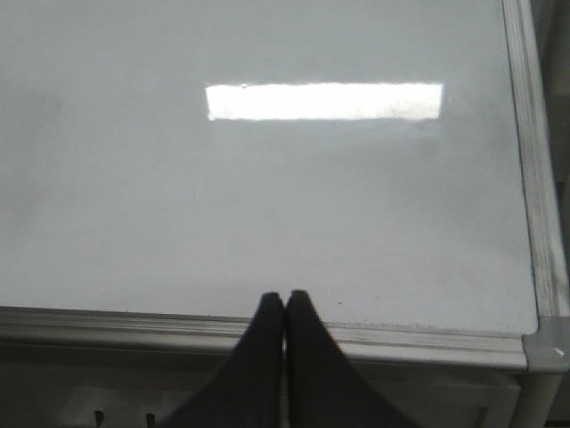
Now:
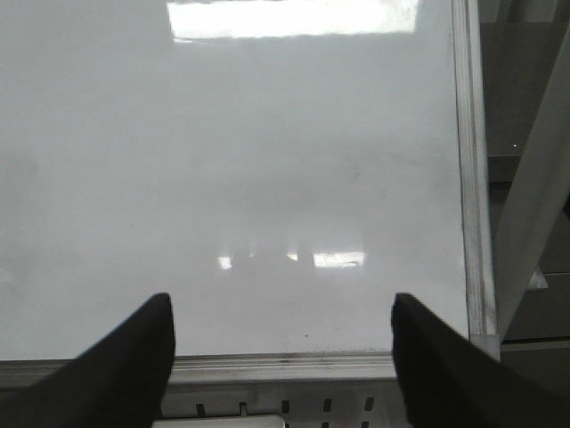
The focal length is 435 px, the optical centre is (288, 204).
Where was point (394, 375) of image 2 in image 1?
[446, 359]
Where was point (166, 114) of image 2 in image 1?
[201, 61]
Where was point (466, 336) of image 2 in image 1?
[534, 316]
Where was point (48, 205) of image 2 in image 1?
[66, 142]
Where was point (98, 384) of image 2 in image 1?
on the gripper
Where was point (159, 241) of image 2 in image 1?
[179, 187]
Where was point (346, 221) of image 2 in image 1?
[388, 178]
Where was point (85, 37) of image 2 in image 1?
out of view
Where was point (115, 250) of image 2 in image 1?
[130, 193]
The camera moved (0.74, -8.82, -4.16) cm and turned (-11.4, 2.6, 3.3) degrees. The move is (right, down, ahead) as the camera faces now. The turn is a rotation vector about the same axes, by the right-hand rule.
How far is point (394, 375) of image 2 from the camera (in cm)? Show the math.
Same point in image 1: (446, 359)
Lens distortion: small
Without the rotation = (446, 359) rotated by (11.4, -2.6, -3.3) degrees = (423, 257)
Parallax in y = 257 - 375 = -118 px
Pixels from centre = 257 - 204 = 53 px
Depth = (focal length × move down - pixels from centre × move ahead) / parallax = (435 × (-8.82) - 53 × (-4.16)) / (-118) = (-3836.7 - (-220.48)) / (-118) = -3616.22 / (-118) = 30.6 cm
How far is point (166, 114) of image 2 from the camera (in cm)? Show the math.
Same point in image 1: (201, 61)
Lens distortion: small
Without the rotation = (201, 61) rotated by (11.4, -2.6, -3.3) degrees = (160, -39)
Parallax in y = -39 - 114 = -153 px
Pixels from centre = -39 - 204 = -243 px
Depth = (focal length × move down - pixels from centre × move ahead) / parallax = (435 × (-8.82) - (-243) × (-4.16)) / (-153) = (-3836.7 - 1010.88) / (-153) = -4847.58 / (-153) = 31.7 cm
